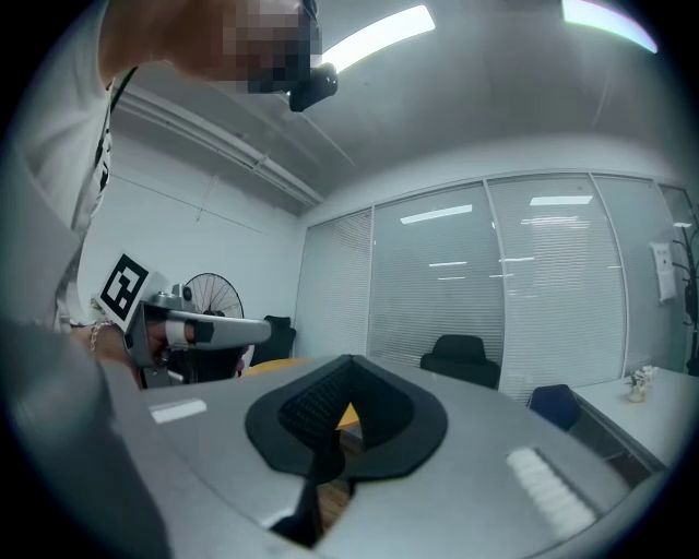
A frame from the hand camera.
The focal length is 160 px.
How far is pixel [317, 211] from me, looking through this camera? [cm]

229

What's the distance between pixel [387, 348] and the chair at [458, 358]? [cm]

57

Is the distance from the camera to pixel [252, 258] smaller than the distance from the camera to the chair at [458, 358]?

No.

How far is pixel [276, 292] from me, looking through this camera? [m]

2.06

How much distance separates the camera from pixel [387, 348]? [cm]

129

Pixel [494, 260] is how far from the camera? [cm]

94

